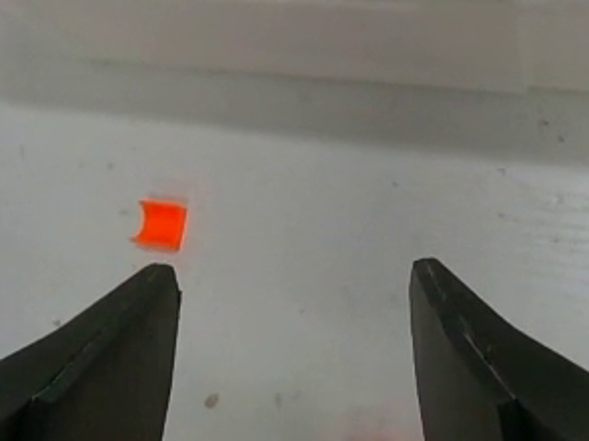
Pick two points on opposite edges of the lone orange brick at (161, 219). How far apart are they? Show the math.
Physical size ≈ 1.8 cm
Edges: (158, 248), (164, 200)
Size in pixels = √((164 - 158)² + (248 - 200)²) = 48 px
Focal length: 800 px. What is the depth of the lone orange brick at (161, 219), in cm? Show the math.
Distance from the camera = focal length × physical size / size in pixels = 800 × 1.8 / 48 = 30.0 cm
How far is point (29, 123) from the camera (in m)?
0.33
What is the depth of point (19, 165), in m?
0.32
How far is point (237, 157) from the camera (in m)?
0.29
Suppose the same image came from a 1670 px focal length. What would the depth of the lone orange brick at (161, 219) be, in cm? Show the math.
Distance from the camera = focal length × physical size / size in pixels = 1670 × 1.8 / 48 = 62.6 cm
